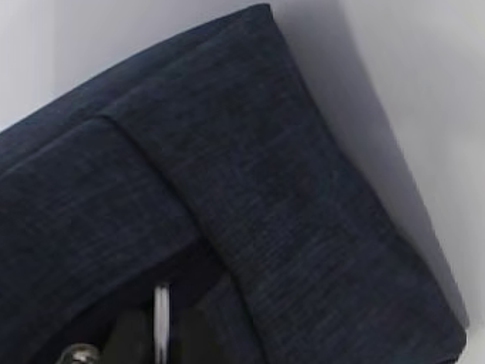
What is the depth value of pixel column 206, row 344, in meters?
Somewhere near 0.102 meters.
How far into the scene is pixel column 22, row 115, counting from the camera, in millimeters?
Close to 412 millimeters.
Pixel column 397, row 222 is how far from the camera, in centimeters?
That's 23.6 centimeters.
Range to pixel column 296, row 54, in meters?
Pixel column 296, row 54 sits about 0.246 meters away.
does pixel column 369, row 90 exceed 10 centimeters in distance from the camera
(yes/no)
yes
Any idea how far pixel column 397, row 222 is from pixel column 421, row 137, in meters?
My estimate is 0.031 meters.
